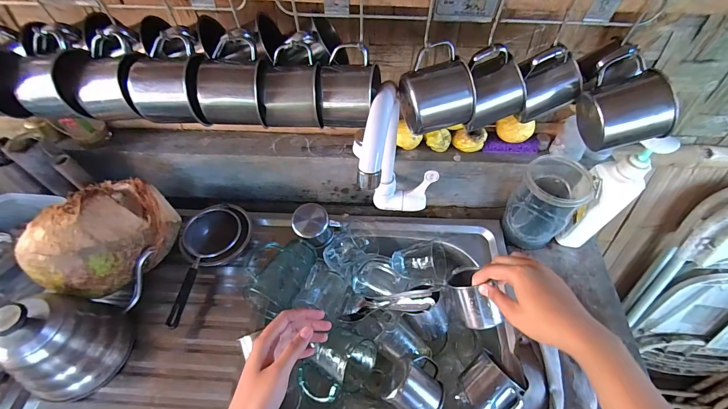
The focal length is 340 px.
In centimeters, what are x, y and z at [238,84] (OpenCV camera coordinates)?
(-12.2, -11.7, 32.5)

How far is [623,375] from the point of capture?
0.30m

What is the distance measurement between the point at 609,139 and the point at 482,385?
34.2cm

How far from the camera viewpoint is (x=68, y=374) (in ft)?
1.52

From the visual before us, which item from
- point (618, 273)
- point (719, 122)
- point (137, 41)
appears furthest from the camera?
point (618, 273)

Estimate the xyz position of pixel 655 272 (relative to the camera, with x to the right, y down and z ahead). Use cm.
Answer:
(66.3, 15.4, 76.2)

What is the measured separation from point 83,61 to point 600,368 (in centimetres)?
58.8

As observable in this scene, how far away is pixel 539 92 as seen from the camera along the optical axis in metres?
0.37

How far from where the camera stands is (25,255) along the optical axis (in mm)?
444

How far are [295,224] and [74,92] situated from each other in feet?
1.12

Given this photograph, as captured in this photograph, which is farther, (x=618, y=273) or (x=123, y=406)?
(x=618, y=273)

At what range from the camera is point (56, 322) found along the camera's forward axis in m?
0.43

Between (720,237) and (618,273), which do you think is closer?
(720,237)

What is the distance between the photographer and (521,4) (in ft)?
1.03

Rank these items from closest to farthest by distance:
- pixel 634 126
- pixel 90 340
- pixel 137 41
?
pixel 634 126, pixel 137 41, pixel 90 340

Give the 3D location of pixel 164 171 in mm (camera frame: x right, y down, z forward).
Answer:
(-392, -65, 659)

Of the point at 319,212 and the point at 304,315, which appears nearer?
the point at 304,315

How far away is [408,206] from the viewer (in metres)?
0.58

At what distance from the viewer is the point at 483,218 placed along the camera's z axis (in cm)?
66.1

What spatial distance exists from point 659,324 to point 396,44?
89.3 centimetres

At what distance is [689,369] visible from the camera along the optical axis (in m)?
0.91

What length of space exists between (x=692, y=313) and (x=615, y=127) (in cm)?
74.3

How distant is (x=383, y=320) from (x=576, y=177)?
16.20 inches
